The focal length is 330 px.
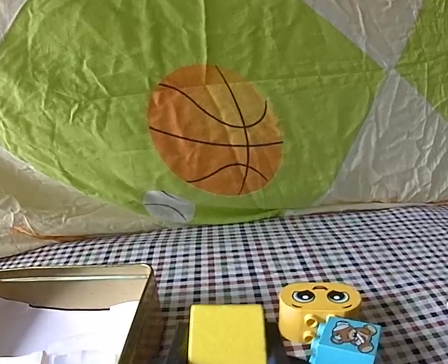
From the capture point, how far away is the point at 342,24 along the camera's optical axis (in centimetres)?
36.3

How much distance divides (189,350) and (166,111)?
1.000ft

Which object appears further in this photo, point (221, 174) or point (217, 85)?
point (221, 174)

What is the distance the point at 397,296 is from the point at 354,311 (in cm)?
8.7

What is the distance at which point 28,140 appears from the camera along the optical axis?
34.5cm

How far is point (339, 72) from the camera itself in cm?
37.8

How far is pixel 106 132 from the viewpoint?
0.352 metres

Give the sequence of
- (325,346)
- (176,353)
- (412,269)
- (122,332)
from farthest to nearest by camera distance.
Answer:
(412,269) → (122,332) → (325,346) → (176,353)

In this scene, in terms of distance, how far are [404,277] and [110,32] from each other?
40.4 cm

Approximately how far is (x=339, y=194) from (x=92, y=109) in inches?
13.04

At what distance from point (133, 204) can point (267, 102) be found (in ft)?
0.672

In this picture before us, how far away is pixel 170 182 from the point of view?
38.4 centimetres

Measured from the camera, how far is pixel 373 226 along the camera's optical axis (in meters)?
0.401

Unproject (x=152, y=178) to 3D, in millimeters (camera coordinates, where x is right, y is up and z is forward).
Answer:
(-84, 6, 380)

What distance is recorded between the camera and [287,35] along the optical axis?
358mm

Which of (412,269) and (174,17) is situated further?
(174,17)

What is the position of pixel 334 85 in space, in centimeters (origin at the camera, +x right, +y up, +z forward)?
(13.5, 12.6, 38.1)

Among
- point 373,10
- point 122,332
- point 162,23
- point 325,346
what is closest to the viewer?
point 325,346

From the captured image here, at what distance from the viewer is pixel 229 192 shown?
1.304 feet

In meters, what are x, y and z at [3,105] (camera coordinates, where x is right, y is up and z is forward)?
(-0.262, 0.107, 0.323)

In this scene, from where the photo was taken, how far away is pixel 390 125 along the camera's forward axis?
406 mm

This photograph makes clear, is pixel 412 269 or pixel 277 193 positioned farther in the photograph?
pixel 277 193

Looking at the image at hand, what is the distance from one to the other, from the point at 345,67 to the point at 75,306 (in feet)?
1.327
